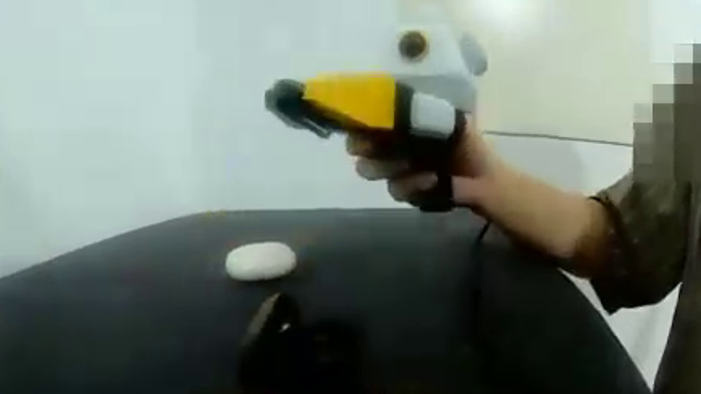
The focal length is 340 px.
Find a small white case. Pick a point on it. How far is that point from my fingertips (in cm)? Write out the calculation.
Where the fingertips would meet: pixel (319, 373), depth ≈ 12.4 cm
Small white case: pixel (260, 262), depth ≈ 29.1 cm
Forward = object depth - fingertip depth = 29.1 - 12.4 = 16.7 cm
Right of the fingertips ≈ -5.3 cm
Down from the fingertips ≈ -3.2 cm
Distance = √(forward² + right² + down²) = √(16.7² + (-5.3)² + (-3.2)²) = 17.8 cm
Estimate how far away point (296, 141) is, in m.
0.685
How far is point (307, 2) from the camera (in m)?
0.590
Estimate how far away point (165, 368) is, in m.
0.163
